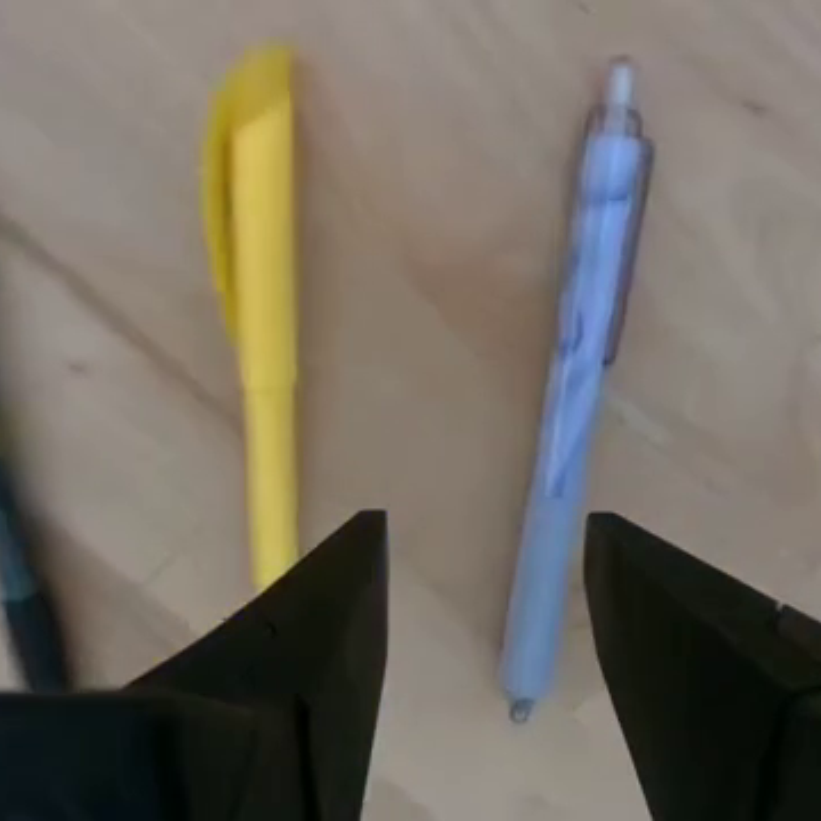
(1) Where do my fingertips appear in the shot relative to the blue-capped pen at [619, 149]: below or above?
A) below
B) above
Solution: A)
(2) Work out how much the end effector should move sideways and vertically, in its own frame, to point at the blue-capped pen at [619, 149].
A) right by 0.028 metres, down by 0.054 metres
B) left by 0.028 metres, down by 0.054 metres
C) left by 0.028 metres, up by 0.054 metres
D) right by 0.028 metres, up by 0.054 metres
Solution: D)
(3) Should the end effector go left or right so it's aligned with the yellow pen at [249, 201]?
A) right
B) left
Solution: B)
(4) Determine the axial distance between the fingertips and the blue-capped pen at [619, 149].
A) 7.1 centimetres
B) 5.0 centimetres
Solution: B)
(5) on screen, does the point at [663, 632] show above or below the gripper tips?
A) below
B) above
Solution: A)
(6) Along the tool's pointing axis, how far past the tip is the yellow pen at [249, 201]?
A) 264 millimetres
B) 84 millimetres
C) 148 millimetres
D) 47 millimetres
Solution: D)
